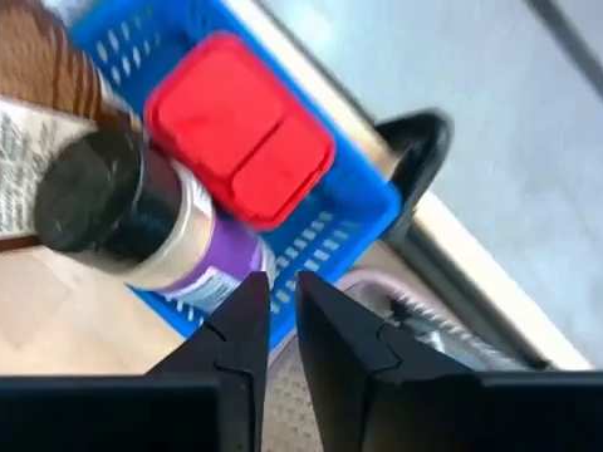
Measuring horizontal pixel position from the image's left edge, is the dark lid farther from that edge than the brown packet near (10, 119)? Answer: yes
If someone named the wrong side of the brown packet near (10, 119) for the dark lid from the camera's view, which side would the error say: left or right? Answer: left
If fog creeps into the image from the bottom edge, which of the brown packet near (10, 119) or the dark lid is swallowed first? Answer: the dark lid
